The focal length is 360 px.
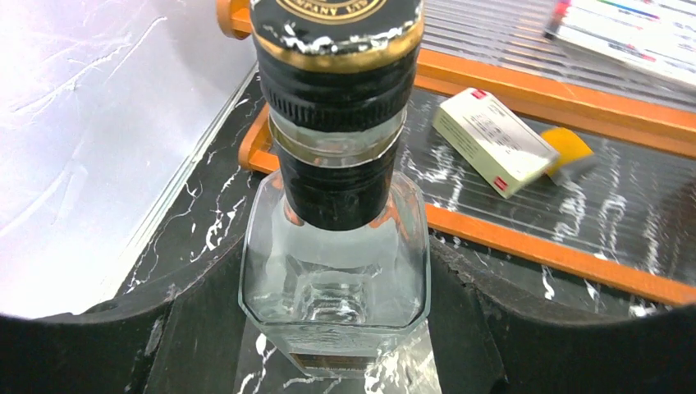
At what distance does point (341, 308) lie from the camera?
0.114 m

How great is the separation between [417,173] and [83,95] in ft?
1.010

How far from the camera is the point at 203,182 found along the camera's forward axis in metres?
0.383

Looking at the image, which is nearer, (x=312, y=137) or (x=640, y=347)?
(x=640, y=347)

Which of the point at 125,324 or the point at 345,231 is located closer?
the point at 125,324

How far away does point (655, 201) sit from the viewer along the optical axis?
1.179ft

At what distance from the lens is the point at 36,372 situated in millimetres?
48

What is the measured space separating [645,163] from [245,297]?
453 millimetres

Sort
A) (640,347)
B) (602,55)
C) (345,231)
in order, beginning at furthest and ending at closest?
(602,55) → (345,231) → (640,347)

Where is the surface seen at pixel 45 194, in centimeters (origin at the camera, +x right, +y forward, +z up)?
(-22.8, 27.0, 0.5)

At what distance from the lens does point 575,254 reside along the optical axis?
0.313 meters

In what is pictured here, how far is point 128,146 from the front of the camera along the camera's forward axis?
1.091 ft

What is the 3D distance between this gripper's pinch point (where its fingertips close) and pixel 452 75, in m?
0.152

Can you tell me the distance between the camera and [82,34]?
264 mm

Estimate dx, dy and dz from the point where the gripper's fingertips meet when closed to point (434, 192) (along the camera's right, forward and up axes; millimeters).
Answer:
(99, 220, 26)

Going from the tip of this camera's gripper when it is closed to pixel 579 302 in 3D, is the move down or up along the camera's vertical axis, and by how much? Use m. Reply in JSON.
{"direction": "down", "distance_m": 0.074}

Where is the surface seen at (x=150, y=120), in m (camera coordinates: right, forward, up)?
(-0.189, 0.348, 0.079)

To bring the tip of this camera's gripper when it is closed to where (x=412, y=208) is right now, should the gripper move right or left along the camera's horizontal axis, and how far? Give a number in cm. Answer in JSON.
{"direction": "right", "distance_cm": 2.8}

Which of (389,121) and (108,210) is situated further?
(108,210)

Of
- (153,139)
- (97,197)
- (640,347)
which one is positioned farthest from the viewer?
(153,139)

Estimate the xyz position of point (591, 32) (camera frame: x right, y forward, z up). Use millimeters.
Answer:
(167, 234, 112)

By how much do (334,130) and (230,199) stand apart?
327mm

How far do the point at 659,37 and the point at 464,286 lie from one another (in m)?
0.254

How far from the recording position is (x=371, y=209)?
10.3 centimetres

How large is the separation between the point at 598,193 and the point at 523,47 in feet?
0.686

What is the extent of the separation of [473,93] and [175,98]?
311 millimetres

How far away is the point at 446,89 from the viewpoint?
0.364 metres
